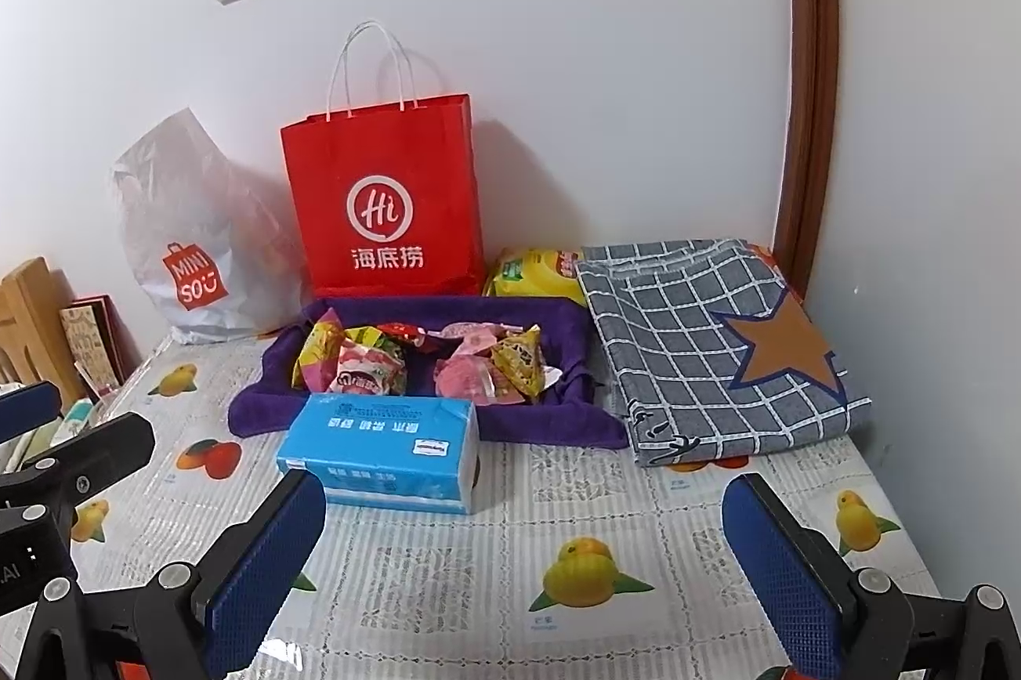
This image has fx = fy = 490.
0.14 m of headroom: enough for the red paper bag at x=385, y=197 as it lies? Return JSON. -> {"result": false}
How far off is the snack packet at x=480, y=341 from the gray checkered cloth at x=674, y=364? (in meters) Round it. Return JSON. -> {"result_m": 0.20}
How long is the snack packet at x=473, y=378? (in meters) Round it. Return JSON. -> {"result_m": 0.07}
